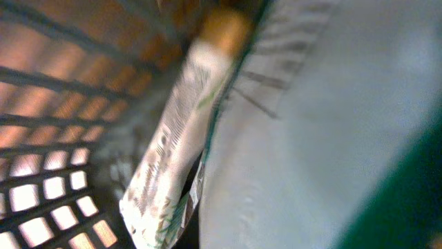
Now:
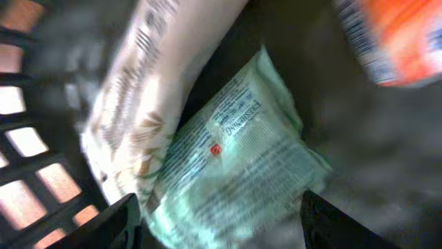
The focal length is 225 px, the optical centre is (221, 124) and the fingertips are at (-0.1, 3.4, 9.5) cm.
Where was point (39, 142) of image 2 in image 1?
[93, 206]
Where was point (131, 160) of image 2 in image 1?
[152, 222]
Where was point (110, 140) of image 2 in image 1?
[140, 208]
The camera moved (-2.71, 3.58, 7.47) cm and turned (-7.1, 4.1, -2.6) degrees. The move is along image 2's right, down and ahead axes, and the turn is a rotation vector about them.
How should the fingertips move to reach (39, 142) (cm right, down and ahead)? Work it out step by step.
Same point in image 1: (93, 206)
Lens distortion: small
With the camera's turn undone = (93, 206) rotated by (7.1, -4.1, 2.6) degrees = (73, 172)
Shift in x = 73 - 39 = 34 px
Pixels from centre = 73 - 221 = -148 px
Depth = (focal length · move right - pixels from centre · move ahead) / shift = (225 · (-2.71) - (-148) · 7.47) / 34 = (-609.75 - (-1105.56)) / 34 = 495.81 / 34 = 14.6 cm
Right of the camera ≈ -12.0 cm
Down from the camera ≈ 1.2 cm
From the fingertips = (right, down, depth) - fingertips = (-12.0, 1.2, 14.6) - (-0.1, 3.4, 9.5) = (-11.9, -2.2, 5.1) cm
Between the fingers? no
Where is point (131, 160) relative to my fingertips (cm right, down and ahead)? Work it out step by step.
Same point in image 1: (152, 222)
Lens distortion: small
With the camera's turn undone = (152, 222) rotated by (7.1, -4.1, 2.6) degrees = (134, 189)
Shift in y = 189 - 160 = 29 px
Pixels from centre = 189 - 124 = 65 px
Depth = (focal length · move down - pixels from centre · move ahead) / shift = (225 · 3.58 - 65 · 7.47) / 29 = (805.5 - 485.55) / 29 = 319.95 / 29 = 11.0 cm
Right of the camera = (x - centre x) · depth / focal length = (131 - 221) · 11.0 / 225 = -4.4 cm
Down from the camera = (y - centre y) · depth / focal length = (160 - 124) · 11.0 / 225 = 1.8 cm
From the fingertips = (right, down, depth) - fingertips = (-4.4, 1.8, 11.0) - (-0.1, 3.4, 9.5) = (-4.3, -1.6, 1.5) cm
Between the fingers? no
